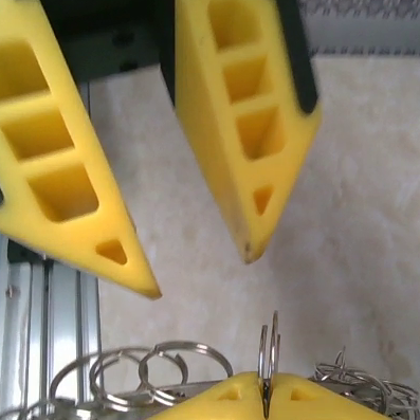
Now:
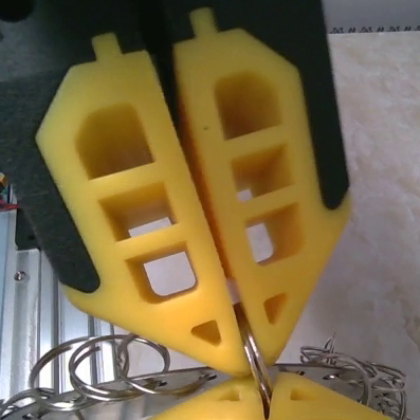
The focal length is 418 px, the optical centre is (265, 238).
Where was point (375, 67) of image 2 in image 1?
[363, 92]
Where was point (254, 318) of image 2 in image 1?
moved
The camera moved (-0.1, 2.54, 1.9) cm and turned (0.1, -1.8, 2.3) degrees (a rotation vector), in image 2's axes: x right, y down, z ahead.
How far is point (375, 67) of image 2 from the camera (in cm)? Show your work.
Match in image 1: (363, 92)
Lens distortion: small
Without the rotation = (363, 92) rotated by (-0.1, 1.8, -2.3) degrees = (371, 88)
Shift in y = 88 - 67 = 21 px
Pixels from centre = 88 - 238 = -150 px
Depth = (focal length × move down - pixels from centre × move ahead) / shift = (418 × 2.54 - (-150) × 1.9) / 21 = (1061.72 - (-285)) / 21 = 1346.72 / 21 = 64.1 cm
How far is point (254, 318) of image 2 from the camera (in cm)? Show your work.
Match in image 1: it moved, so can't triangulate
Depth by eye ≈ 8.0 cm
